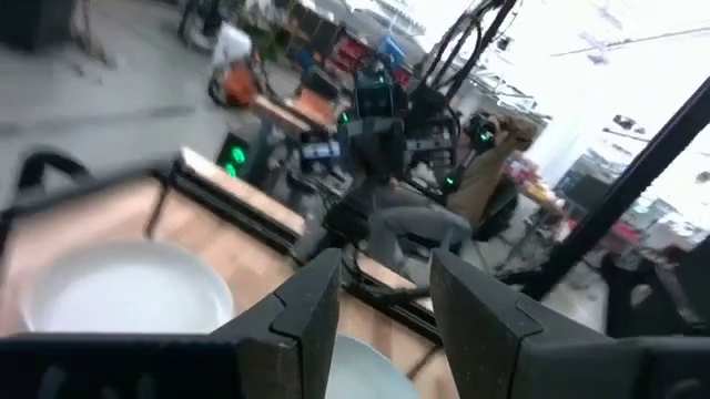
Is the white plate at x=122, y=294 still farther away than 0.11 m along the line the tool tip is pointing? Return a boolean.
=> true
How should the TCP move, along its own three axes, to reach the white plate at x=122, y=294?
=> It's 25.7 cm to the left, 16.2 cm down and 21.9 cm forward.
